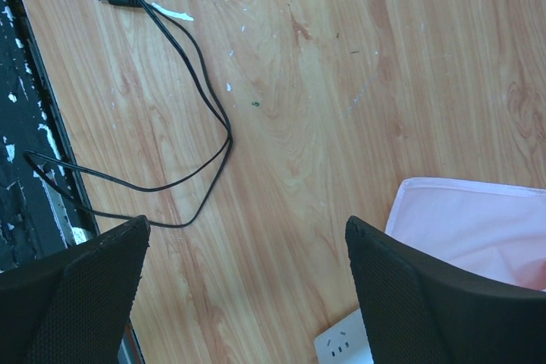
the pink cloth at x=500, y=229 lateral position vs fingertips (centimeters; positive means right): 20.6
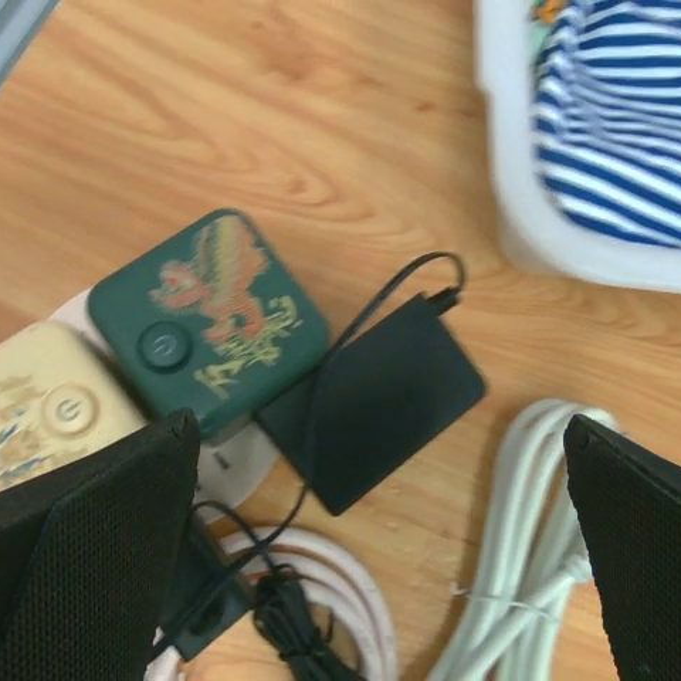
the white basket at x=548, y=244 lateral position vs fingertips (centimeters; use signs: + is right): 5.0
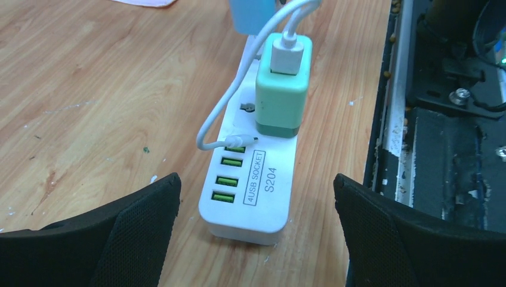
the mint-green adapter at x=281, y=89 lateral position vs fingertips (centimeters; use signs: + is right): 1.2
